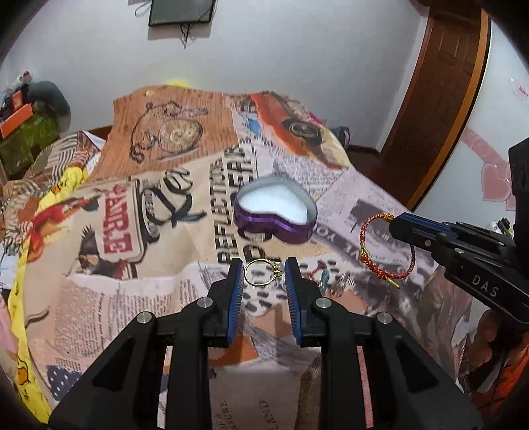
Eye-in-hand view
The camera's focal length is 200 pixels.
- From where this photo was taken, how far away is the purple heart-shaped tin at (296, 229)?
- 22.6 cm, roughly.
- Tell me the distance from the camera to the newspaper-print blanket at (140, 240).
- 21.7 cm.
- Is the breadth of the purple heart-shaped tin at (296, 229) smaller than 20 cm? (yes/no)
- yes
- Report the point-to-point distance between the purple heart-shaped tin at (296, 229) and the newspaper-print blanket at (140, 240).
- 19.1 cm or so.
